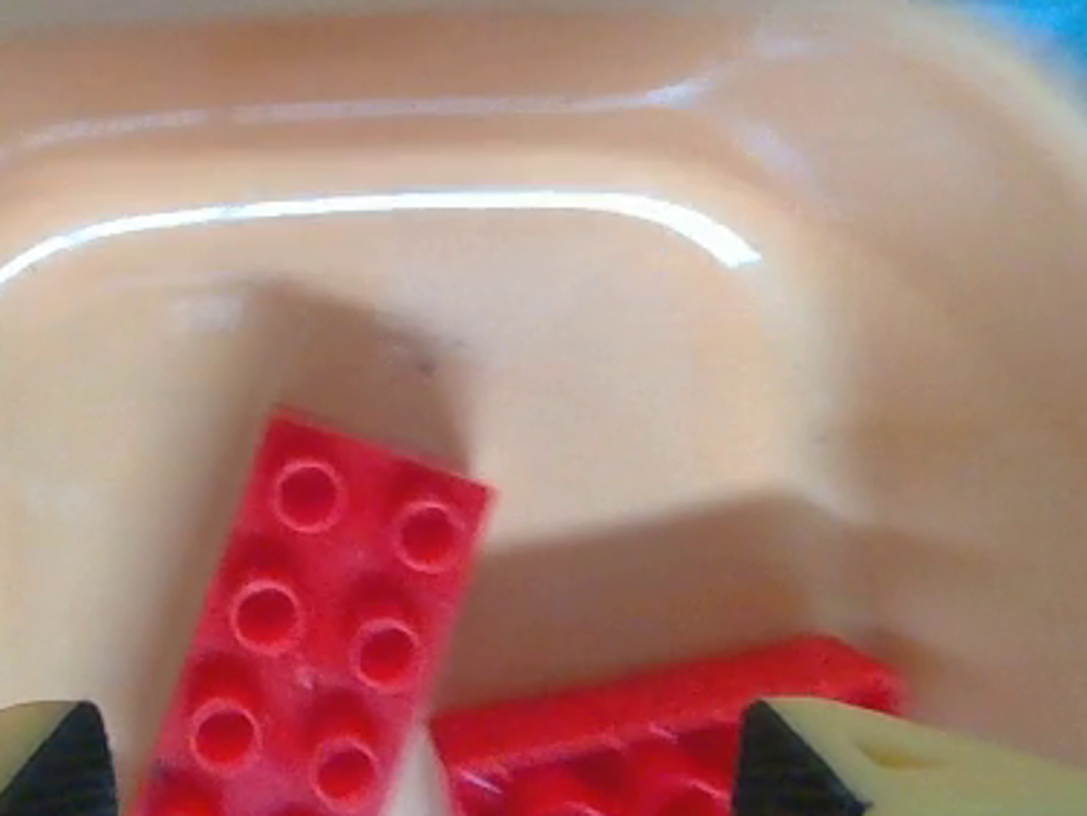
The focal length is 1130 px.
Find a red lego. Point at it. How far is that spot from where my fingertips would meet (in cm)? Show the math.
Where the fingertips would meet: pixel (423, 753), depth ≈ 9.4 cm
Red lego: pixel (344, 572), depth ≈ 14.6 cm
Ahead = object depth - fingertip depth = 14.6 - 9.4 = 5.2 cm
Right of the fingertips ≈ -0.9 cm
Down from the fingertips ≈ -0.5 cm
Distance = sqrt(ahead^2 + right^2 + down^2) = sqrt(5.2^2 + (-0.9)^2 + (-0.5)^2) = 5.3 cm
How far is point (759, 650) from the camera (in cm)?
16.9
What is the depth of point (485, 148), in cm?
15.5
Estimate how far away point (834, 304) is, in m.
0.157
